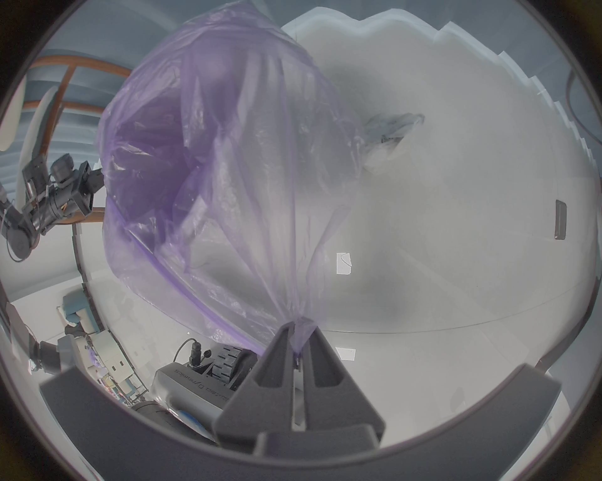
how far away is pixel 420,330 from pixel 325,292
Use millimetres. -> 235 millimetres
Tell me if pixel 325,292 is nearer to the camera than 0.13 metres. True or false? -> false
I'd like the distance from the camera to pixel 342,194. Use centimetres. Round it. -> 26 centimetres
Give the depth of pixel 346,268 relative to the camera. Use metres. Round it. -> 0.30 metres
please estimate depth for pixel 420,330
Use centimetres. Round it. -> 27 centimetres
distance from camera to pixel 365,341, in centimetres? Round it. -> 31 centimetres
